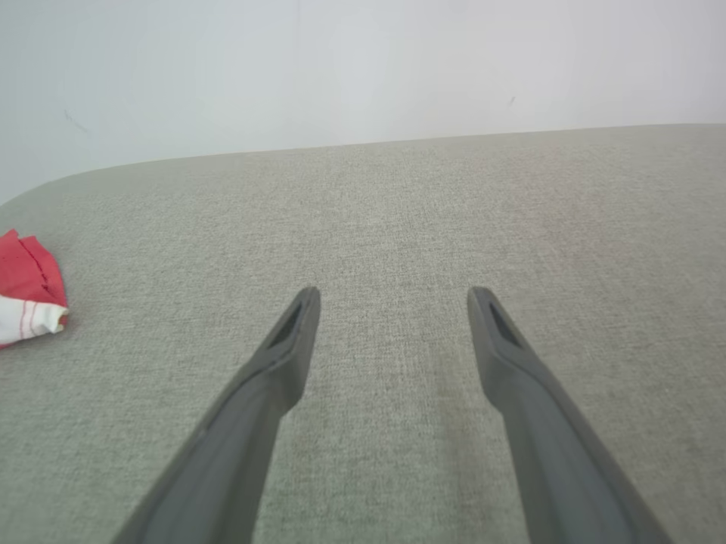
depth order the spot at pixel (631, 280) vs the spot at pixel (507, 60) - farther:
spot at pixel (507, 60)
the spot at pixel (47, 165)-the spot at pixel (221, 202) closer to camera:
spot at pixel (221, 202)
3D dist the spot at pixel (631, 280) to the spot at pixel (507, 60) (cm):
42
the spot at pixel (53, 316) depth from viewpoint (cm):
17
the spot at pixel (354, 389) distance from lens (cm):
14
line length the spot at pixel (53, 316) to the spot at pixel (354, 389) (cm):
14
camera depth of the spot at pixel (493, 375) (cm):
8
